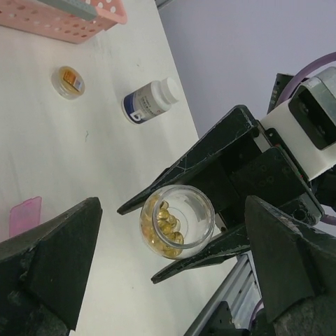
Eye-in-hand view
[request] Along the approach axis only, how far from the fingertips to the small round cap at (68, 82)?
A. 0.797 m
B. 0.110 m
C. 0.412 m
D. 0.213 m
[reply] D
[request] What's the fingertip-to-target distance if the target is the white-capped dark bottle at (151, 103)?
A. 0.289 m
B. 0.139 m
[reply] A
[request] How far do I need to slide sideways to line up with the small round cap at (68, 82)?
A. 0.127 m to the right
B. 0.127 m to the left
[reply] B
